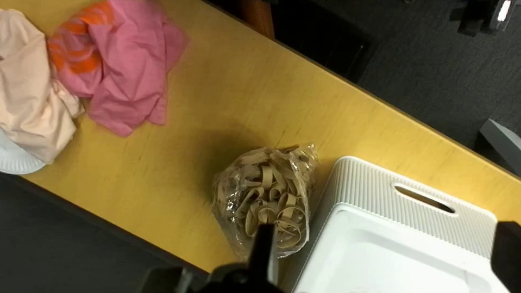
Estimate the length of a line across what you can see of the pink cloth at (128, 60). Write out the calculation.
Real size ~ 18.7 cm
Edges: (86, 97), (172, 23)
Apparent size = sqrt((172 - 86)**2 + (97 - 23)**2) = 113 px
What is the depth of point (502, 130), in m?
1.22
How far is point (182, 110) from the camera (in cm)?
66.2
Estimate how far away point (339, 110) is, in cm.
61.9
